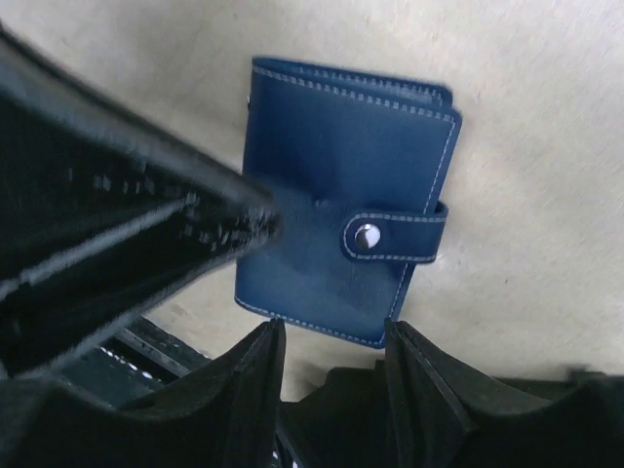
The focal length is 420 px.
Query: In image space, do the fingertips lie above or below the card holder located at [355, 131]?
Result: Below.
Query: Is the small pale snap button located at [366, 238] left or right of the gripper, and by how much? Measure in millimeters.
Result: 12 mm right.
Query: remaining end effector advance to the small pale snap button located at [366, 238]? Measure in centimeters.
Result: Roughly 3.3 cm.
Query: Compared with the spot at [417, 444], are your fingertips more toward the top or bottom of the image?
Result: Top.
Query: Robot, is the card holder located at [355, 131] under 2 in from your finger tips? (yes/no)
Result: No.
